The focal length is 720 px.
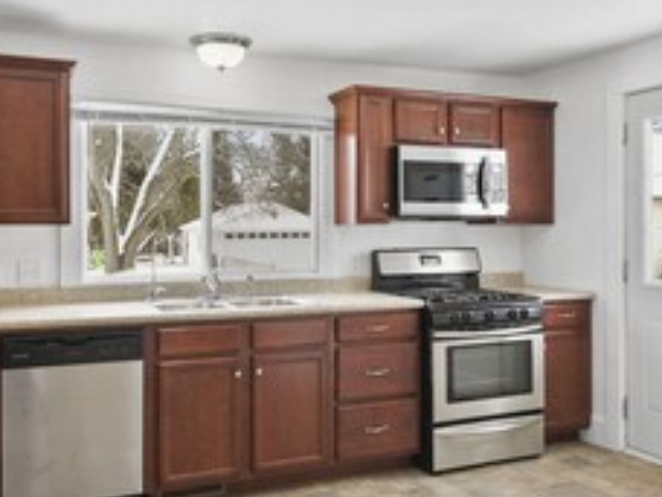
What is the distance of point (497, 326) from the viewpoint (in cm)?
406

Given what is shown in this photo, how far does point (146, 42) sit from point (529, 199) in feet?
8.38

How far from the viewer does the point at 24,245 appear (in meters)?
3.62

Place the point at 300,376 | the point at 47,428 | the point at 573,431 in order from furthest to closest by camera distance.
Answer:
1. the point at 573,431
2. the point at 300,376
3. the point at 47,428

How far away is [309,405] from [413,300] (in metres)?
0.83

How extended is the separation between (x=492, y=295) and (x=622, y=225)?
832 millimetres

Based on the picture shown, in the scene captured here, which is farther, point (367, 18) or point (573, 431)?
point (573, 431)

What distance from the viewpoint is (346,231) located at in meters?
4.44

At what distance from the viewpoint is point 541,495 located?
3554mm

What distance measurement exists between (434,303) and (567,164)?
1436 millimetres

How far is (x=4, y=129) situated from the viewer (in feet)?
10.7

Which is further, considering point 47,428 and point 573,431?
point 573,431

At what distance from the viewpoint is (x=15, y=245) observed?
3599 mm

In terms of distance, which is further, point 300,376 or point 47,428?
point 300,376

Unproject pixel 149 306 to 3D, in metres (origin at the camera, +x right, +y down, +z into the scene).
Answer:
(-0.94, 0.29, 3.59)

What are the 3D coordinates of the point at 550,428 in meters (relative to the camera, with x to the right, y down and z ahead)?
(1.26, 1.05, 4.32)

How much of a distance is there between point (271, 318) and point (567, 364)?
6.25 feet

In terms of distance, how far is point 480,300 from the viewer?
4.12 metres

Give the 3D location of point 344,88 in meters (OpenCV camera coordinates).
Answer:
(0.06, -0.97, 4.32)

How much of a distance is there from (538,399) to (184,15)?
283 cm

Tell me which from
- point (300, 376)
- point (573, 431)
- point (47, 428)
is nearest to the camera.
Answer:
point (47, 428)

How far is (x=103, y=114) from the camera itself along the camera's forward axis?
3782mm

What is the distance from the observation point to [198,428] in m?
3.37
